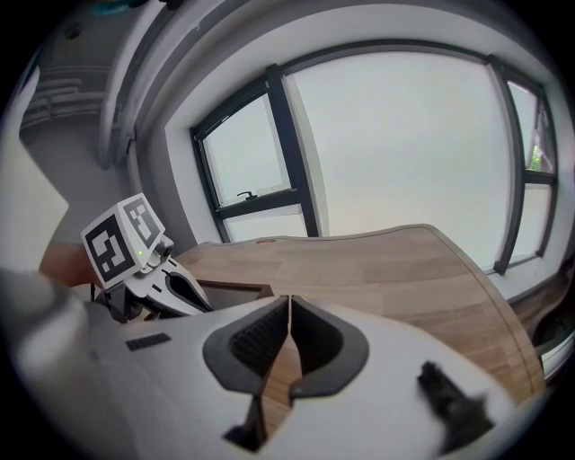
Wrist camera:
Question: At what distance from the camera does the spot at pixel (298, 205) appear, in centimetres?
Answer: 90.5

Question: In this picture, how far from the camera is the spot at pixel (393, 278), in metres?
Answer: 0.232

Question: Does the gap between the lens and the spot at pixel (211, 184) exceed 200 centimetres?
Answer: No.

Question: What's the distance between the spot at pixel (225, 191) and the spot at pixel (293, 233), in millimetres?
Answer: 743

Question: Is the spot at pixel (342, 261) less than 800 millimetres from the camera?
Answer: Yes.

